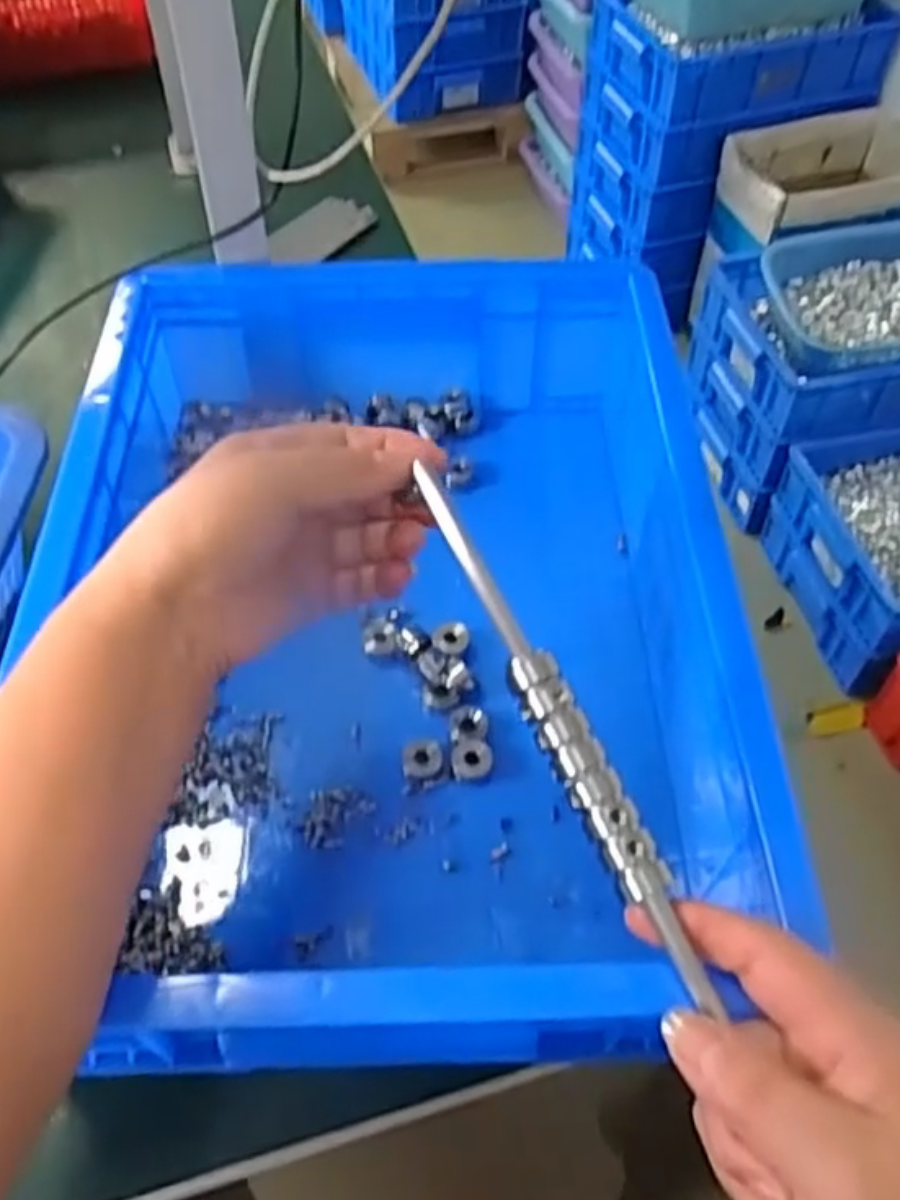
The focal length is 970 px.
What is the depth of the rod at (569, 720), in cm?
33.5
